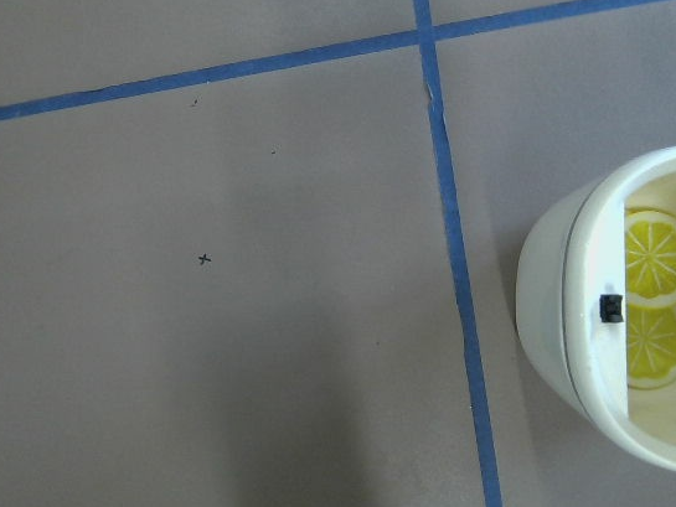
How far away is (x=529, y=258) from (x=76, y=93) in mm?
320

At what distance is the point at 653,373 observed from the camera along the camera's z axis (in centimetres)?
34.7

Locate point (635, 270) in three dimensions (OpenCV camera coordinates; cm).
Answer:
(17.7, 1.0, 34.5)

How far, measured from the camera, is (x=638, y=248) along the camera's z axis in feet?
1.133

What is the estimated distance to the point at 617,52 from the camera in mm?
365

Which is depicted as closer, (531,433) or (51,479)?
(531,433)

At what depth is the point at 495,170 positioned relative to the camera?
14.53 inches

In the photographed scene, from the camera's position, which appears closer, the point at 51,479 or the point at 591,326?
the point at 591,326

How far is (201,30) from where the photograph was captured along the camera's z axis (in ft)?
1.278

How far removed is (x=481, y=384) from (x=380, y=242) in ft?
0.363

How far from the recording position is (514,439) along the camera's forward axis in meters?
0.363

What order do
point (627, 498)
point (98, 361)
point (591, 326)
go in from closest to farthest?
point (591, 326)
point (627, 498)
point (98, 361)

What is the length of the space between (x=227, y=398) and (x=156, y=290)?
0.285ft

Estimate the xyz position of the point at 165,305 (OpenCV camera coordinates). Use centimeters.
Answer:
(-11.7, 3.5, 38.5)

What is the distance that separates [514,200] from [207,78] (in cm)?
21.9

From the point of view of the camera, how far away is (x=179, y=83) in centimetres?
38.9

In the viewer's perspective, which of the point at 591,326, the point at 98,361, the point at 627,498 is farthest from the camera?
the point at 98,361

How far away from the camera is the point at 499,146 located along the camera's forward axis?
369 mm

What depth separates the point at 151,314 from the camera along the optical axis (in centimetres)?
38.6

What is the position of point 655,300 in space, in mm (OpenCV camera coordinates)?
(189, 28, 346)

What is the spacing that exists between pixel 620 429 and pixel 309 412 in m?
0.197

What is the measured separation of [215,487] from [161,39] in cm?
30.6

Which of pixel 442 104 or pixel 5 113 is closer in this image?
pixel 442 104
